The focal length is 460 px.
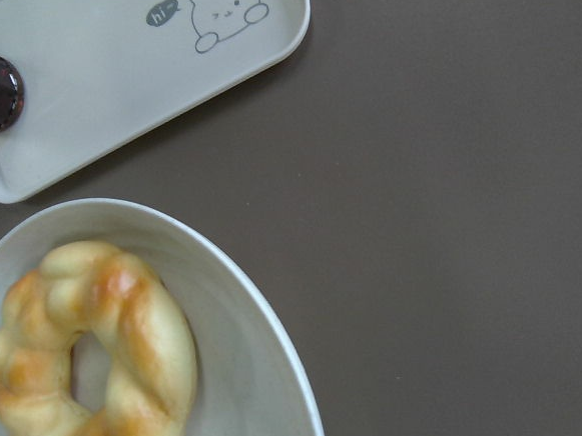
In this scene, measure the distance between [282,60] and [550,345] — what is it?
248mm

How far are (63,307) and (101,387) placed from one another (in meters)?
0.04

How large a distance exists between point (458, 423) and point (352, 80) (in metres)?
0.23

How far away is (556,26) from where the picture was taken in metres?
0.27

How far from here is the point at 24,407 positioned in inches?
7.83

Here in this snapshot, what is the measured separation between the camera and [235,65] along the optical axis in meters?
0.33

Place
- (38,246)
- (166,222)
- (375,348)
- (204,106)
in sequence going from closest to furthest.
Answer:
(166,222), (38,246), (375,348), (204,106)

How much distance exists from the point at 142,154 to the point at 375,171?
6.92 inches

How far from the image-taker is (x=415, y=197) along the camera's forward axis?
29.7 cm

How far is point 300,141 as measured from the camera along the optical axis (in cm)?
31.8

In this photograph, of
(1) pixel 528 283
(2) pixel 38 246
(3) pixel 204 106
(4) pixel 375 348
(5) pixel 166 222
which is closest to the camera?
(5) pixel 166 222

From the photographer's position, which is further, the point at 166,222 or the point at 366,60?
the point at 366,60

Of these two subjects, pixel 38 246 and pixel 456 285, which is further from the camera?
pixel 456 285

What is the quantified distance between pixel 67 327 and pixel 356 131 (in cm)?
20.6

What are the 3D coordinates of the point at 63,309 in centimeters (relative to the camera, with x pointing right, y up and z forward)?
(-9.6, -3.9, 19.3)

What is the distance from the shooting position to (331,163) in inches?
12.28

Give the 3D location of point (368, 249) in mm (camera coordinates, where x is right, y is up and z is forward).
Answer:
(51, -21, 305)

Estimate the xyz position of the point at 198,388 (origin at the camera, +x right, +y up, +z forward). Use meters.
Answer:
(-0.038, -0.071, 0.191)

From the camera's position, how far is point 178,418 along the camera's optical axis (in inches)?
7.04

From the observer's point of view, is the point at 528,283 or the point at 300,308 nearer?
the point at 528,283

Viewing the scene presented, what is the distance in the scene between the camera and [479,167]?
0.939 ft

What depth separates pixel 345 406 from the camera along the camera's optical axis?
31.0cm

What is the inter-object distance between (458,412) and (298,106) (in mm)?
224
